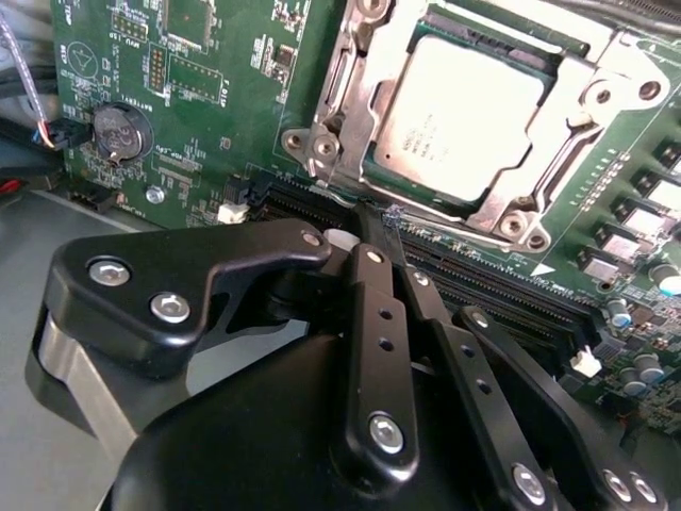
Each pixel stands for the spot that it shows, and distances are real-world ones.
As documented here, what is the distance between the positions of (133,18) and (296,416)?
143 millimetres

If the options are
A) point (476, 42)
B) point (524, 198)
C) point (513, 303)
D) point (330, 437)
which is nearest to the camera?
point (330, 437)

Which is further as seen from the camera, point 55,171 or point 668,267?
point 55,171

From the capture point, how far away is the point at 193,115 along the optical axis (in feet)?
0.510

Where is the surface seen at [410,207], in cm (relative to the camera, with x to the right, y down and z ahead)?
(2.6, -1.7, 15.2)

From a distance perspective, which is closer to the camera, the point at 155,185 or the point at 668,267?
the point at 668,267

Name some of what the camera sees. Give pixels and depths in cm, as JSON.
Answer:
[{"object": "cpu cover", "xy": [580, 106], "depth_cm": 12.1}]

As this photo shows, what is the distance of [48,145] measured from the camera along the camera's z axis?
154mm

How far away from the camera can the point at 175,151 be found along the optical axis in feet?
0.544

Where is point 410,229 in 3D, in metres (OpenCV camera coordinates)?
(0.027, -0.009, 0.160)

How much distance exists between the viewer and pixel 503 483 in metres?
0.063

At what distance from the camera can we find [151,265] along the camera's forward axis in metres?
0.078

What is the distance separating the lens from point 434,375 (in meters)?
0.093

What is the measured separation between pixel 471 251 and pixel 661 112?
70 mm

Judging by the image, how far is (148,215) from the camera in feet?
0.615

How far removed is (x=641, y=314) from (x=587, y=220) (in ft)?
0.148

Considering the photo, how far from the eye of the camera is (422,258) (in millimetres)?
163
